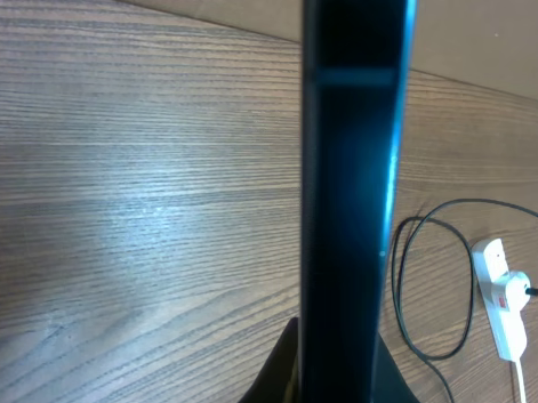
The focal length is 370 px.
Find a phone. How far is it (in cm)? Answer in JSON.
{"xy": [351, 170], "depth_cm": 4.8}
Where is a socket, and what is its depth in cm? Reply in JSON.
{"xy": [503, 307], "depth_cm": 56.7}
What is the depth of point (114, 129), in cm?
29.6
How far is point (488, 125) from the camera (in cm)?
64.7
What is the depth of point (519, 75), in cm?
60.4
